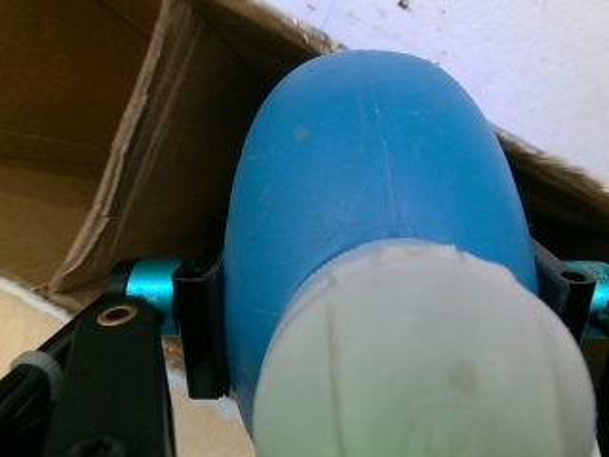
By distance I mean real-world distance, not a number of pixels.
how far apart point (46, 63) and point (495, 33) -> 24.8 cm.
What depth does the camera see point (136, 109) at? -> 11.7 cm.
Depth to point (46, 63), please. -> 20.6 cm.
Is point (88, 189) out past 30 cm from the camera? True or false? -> False.
